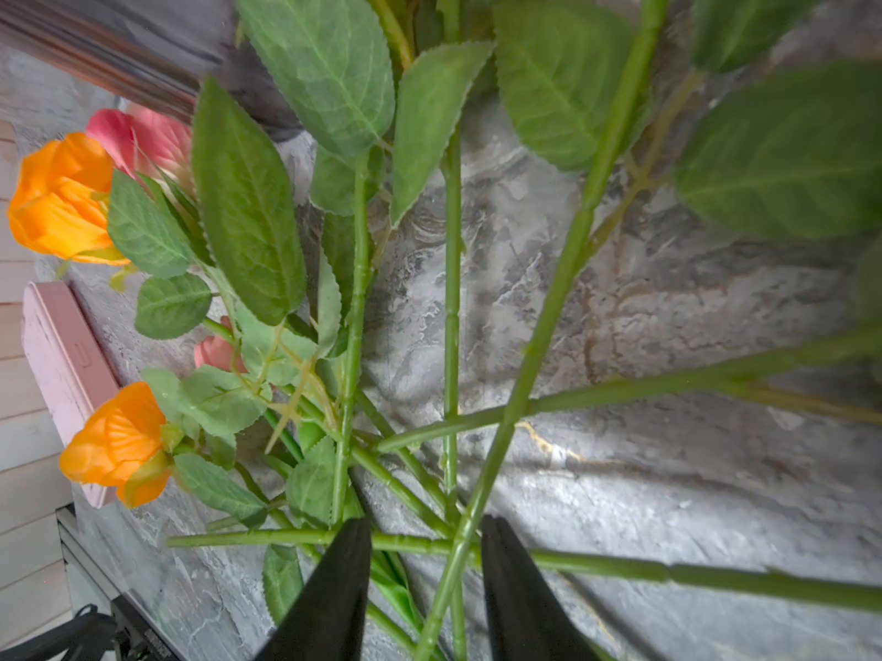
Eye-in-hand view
Sweeping across the image from its left edge, which of the thin green stem at (635, 72) or the pink calculator at (65, 359) would the gripper draw level with first?
the pink calculator

If the thin green stem at (635, 72) and the pink rose at (146, 141) were packed into a tray keeping their left-to-right order from the photo, which end would the pink rose at (146, 141) go in, right or left?
left

If the green flower stem at (745, 368) gets towed away from the middle of the image, which side goes first, right or left?
right

Suppose we store range-from-camera for the green flower stem at (745, 368) and the pink calculator at (65, 359). Which gets the maximum of the two ranges, the pink calculator at (65, 359) or the green flower stem at (745, 368)?
the pink calculator

Of two statements, 'the green flower stem at (745, 368) is left of the centre' and 'the green flower stem at (745, 368) is right of the centre', which is true, the second or the first?
the second

If a lamp at the camera lit two equally pale objects, which would get less light, the pink rose at (146, 141) or the thin green stem at (635, 72)?
the pink rose

